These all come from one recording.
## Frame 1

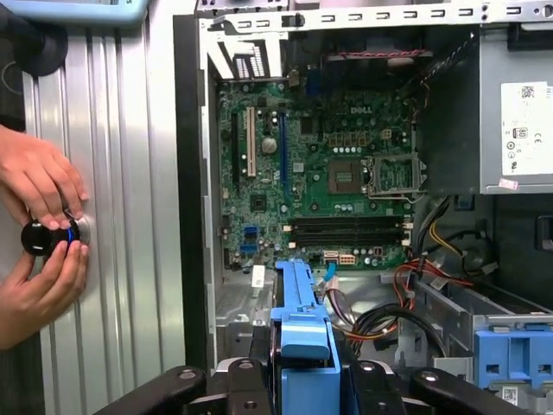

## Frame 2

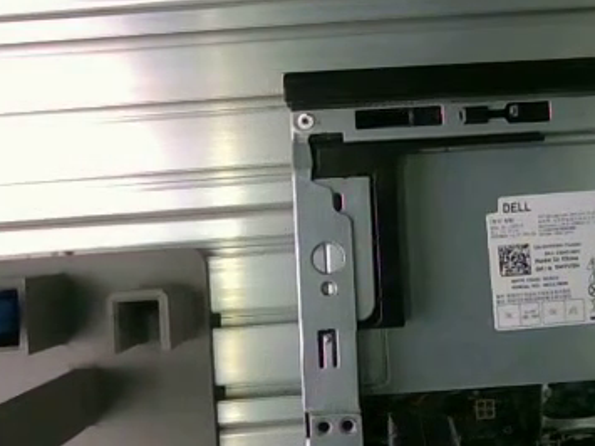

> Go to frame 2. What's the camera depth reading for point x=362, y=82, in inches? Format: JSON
{"answer_in": 7.9}
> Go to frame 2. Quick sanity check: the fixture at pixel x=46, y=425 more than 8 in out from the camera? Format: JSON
{"answer": true}
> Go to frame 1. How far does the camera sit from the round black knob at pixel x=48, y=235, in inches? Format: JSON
{"answer_in": 16.6}
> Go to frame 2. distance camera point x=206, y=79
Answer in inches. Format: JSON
{"answer_in": 15.0}
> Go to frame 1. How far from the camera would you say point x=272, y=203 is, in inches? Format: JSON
{"answer_in": 17.2}
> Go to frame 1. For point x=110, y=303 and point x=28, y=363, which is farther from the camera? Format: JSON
{"answer": "point x=28, y=363"}
